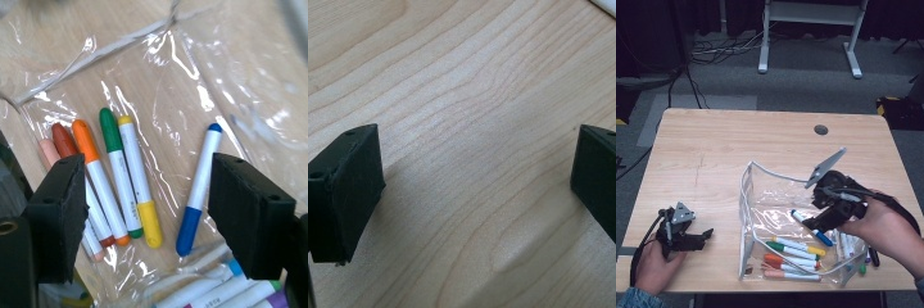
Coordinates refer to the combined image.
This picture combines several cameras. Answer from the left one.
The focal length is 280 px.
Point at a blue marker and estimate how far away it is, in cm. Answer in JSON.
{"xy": [199, 189], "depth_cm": 27.5}
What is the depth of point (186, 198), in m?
0.29
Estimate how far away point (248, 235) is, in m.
0.08
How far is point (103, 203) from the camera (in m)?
0.28
